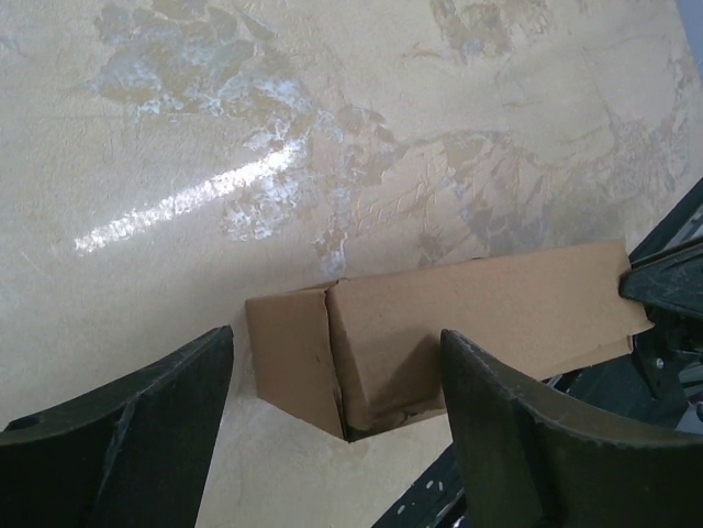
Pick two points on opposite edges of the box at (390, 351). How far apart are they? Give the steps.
Physical size ≈ 19.3 cm
Edges: (256, 380), (630, 300)
Apparent size = sqrt((630 - 256)^2 + (380 - 300)^2) = 382 px
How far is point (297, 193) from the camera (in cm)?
23.7
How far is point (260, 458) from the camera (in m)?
0.215
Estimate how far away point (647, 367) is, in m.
0.378
